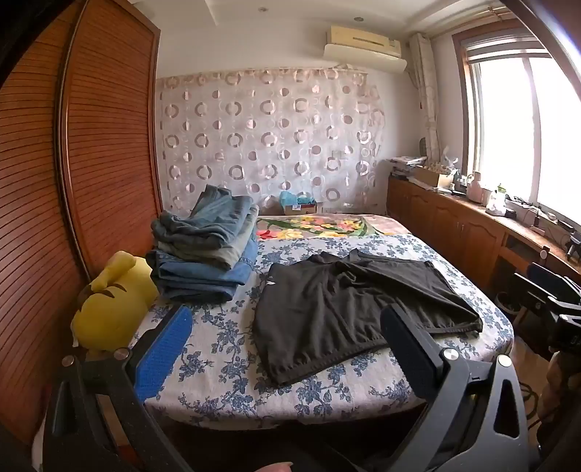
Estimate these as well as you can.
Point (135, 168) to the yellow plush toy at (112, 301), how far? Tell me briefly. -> Between point (135, 168) and the yellow plush toy at (112, 301), the distance is 799 mm.
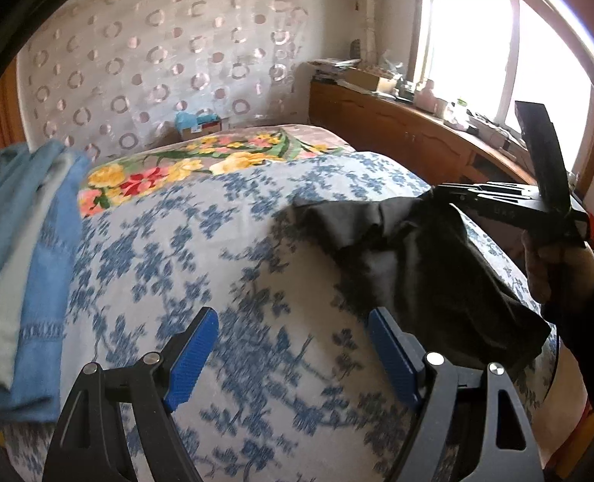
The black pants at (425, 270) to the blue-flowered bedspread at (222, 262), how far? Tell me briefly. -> Between the black pants at (425, 270) and the blue-flowered bedspread at (222, 262), the distance is 181 mm.
